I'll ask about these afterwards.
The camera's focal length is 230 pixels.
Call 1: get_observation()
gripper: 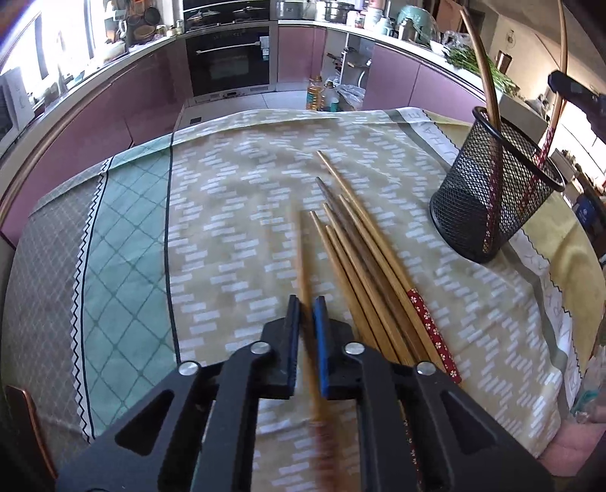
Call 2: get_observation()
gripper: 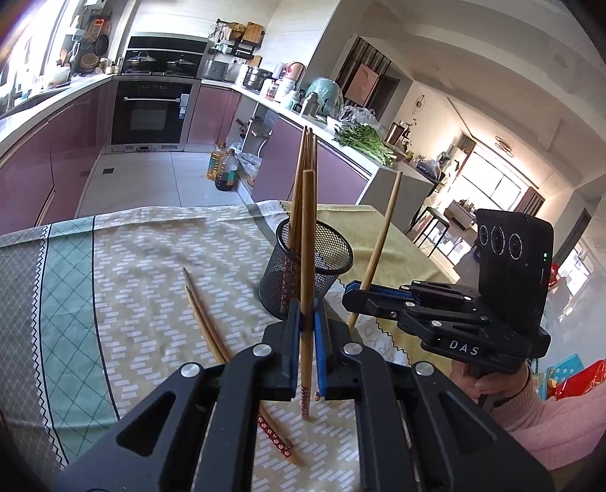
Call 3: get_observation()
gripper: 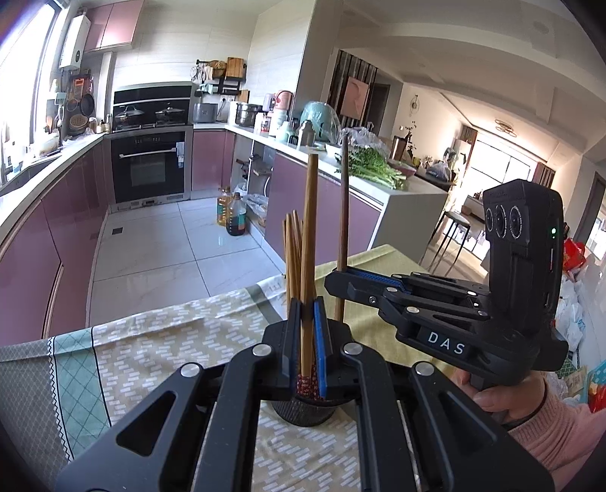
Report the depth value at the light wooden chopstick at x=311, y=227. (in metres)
approximately 0.112 m

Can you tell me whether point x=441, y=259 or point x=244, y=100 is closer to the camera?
point x=244, y=100

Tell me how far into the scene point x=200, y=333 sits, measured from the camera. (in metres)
approximately 0.288 m

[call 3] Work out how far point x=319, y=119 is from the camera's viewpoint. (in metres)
approximately 1.529 m

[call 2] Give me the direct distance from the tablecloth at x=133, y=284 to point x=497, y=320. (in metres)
approximately 0.360 m

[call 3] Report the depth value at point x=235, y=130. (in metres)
approximately 1.774 m

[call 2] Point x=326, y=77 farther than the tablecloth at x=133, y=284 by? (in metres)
approximately 1.396 m

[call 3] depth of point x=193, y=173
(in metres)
approximately 2.091 m

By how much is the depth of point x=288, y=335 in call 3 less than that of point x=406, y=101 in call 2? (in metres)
3.675 m

